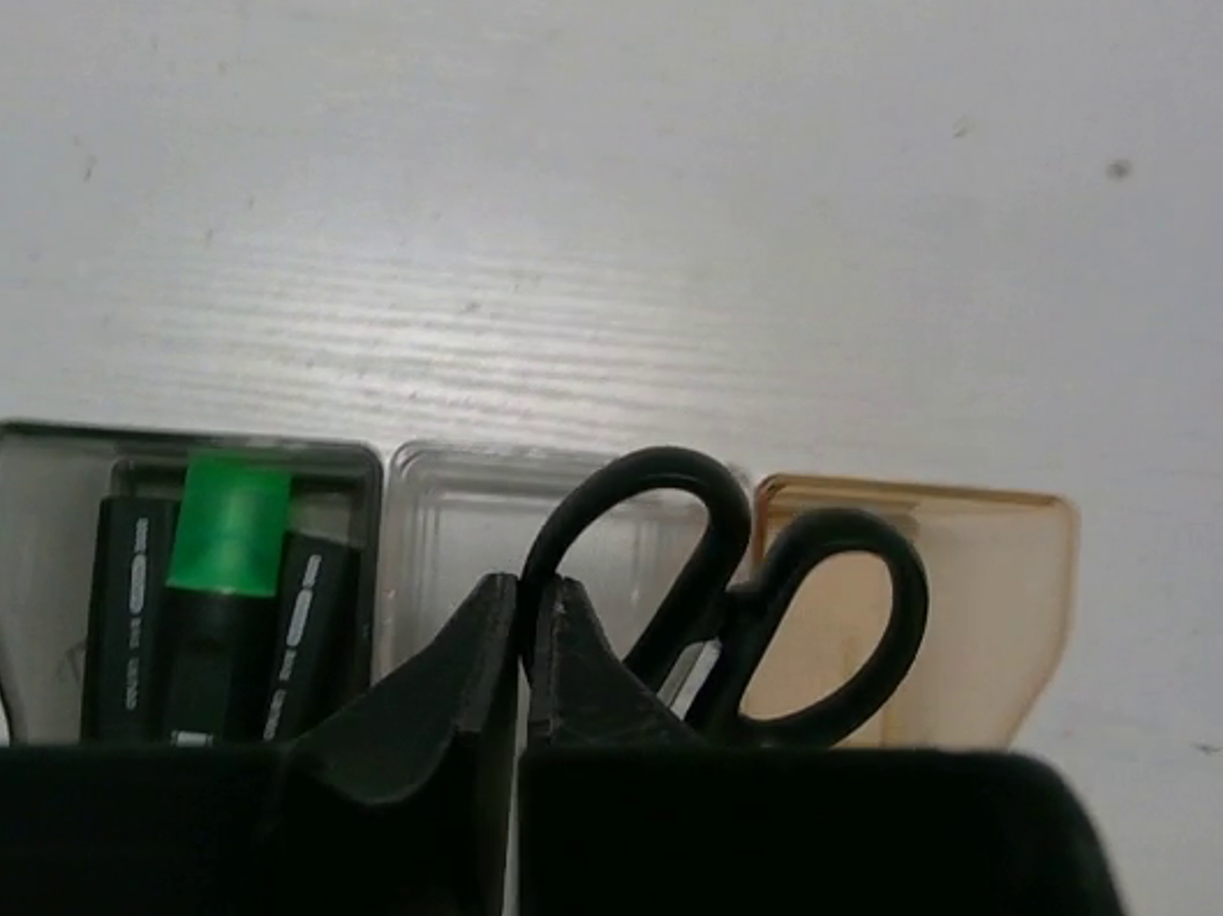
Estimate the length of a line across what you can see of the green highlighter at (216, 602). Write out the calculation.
Actual size ≈ 2.5 cm
Opposite edges: (167, 597), (275, 609)
Size in pixels = √((275 - 167)² + (609 - 597)²) = 109 px
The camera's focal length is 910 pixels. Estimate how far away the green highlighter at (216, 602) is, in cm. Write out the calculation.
Depth = focal length × actual size / size in pixels = 910 × 2.5 / 109 = 20.9 cm
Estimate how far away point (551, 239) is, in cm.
26.1
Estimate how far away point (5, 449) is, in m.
0.181
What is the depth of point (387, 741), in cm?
8.1
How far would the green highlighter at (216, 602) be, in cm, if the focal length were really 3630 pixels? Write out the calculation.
Depth = focal length × actual size / size in pixels = 3630 × 2.5 / 109 = 83.3 cm
